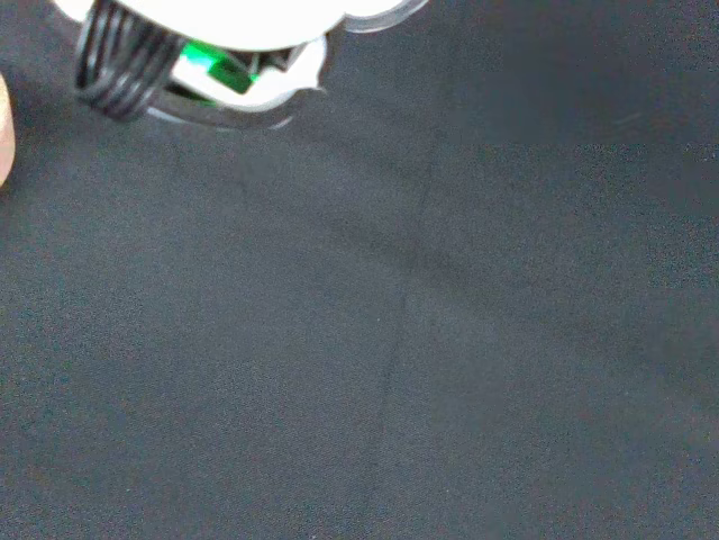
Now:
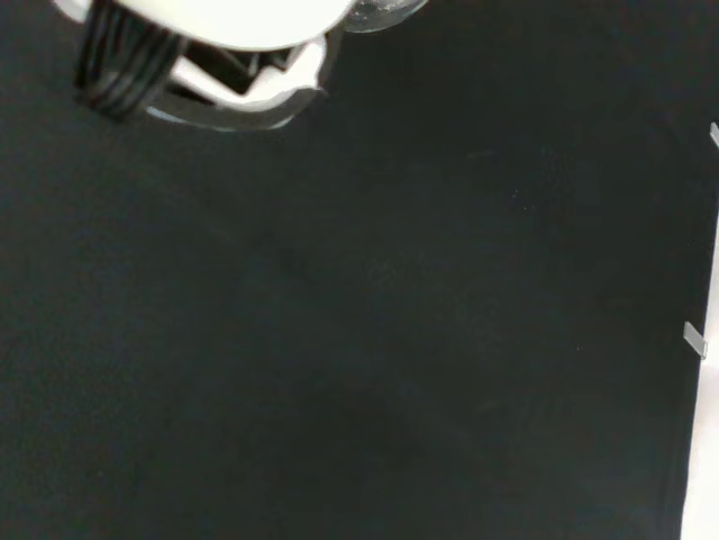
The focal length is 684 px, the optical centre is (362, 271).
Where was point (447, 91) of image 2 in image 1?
[570, 67]
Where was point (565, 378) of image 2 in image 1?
out of view
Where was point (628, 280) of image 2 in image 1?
out of view
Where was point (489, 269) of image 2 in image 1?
[685, 234]
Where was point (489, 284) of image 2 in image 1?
[691, 250]
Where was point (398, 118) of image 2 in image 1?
[524, 107]
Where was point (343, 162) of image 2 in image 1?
[478, 165]
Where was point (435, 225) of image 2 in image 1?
[603, 202]
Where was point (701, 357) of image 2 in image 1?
out of view
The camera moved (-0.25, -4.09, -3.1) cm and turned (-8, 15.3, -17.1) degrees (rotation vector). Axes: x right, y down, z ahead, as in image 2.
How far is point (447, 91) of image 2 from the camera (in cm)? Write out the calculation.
In image 1: (570, 67)
Lens distortion: small
Corrected for the turn = (570, 67) rotated by (8, -15.3, 17.1) degrees = (452, 18)
Parallax in y = 18 - 91 = -73 px
Pixels from centre = 18 - 271 = -253 px
Depth = (focal length * move down - pixels from centre * move ahead) / parallax = (684 * (-4.09) - (-253) * (-3.1)) / (-73) = (-2797.56 - 784.3) / (-73) = -3581.86 / (-73) = 49.1 cm
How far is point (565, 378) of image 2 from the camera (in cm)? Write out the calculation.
In image 1: out of view, so can't triangulate
Depth ~ 53.7 cm
